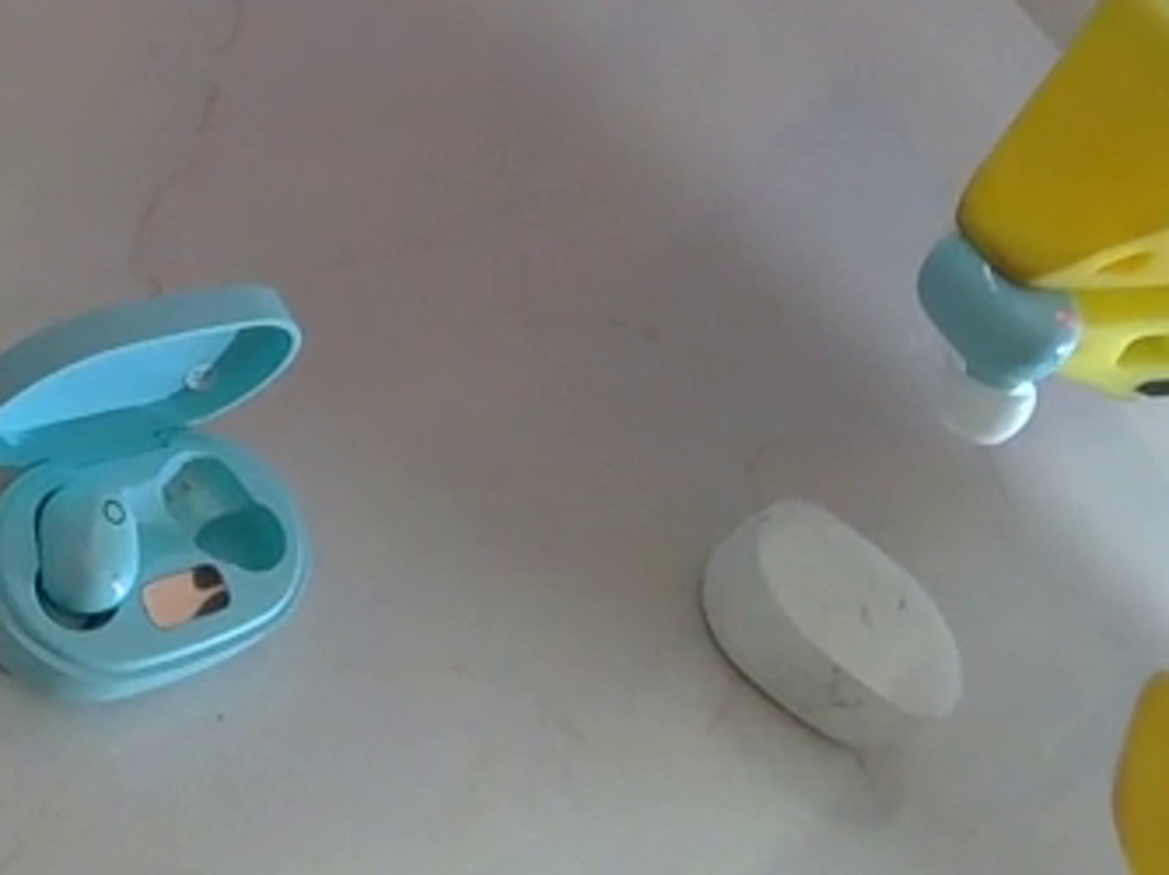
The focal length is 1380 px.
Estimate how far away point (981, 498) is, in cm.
39.7
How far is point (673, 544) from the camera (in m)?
0.319
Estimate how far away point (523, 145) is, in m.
0.388
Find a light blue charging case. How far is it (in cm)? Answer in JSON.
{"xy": [106, 386], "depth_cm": 21.8}
